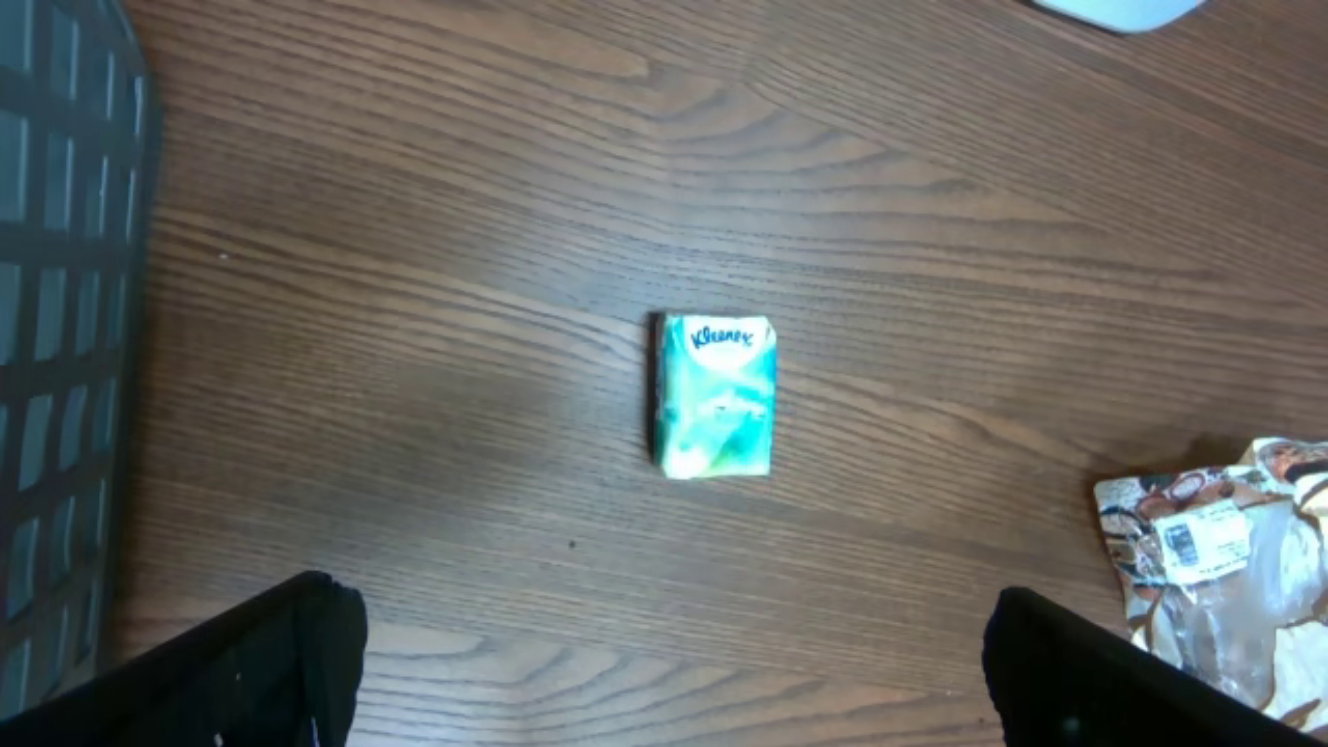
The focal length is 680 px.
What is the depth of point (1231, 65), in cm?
39.6
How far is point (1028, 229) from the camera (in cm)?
37.3
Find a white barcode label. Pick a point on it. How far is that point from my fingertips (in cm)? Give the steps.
Where the fingertips would meet: at (661, 613), depth ≈ 9.5 cm
White barcode label: at (1206, 532), depth ≈ 37.7 cm
Ahead = object depth - fingertip depth = 37.7 - 9.5 = 28.2 cm
Right of the fingertips ≈ 30.5 cm
Down from the fingertips ≈ 5.5 cm
Distance = √(ahead² + right² + down²) = √(28.2² + 30.5² + 5.5²) = 41.9 cm
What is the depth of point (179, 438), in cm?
28.5
